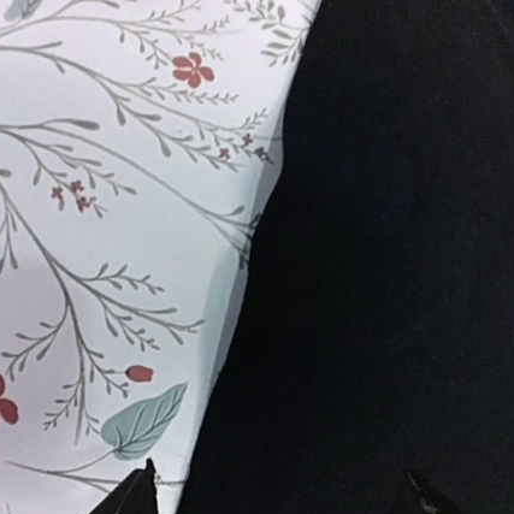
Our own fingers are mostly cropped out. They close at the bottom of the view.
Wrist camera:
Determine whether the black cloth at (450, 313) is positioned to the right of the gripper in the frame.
yes

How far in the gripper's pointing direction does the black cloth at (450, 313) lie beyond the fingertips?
about 90 mm

